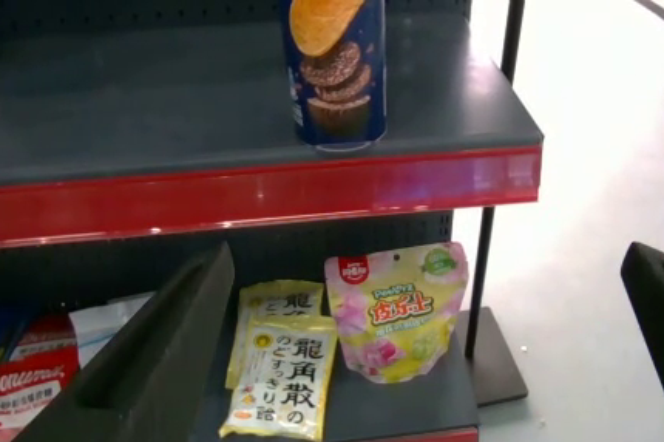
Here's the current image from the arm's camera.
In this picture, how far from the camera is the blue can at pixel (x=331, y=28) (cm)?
Measured from the camera, the blue can at pixel (x=331, y=28) is 29.4 cm away.

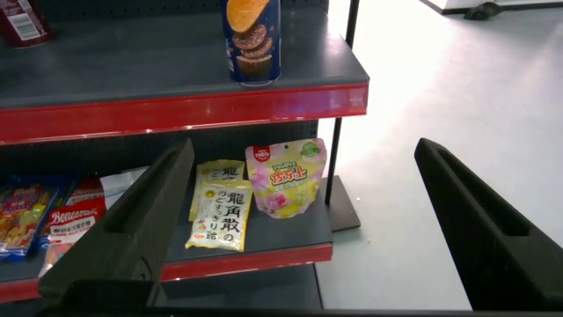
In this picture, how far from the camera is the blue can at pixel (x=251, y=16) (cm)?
Measured from the camera, the blue can at pixel (x=251, y=16) is 29.7 cm away.

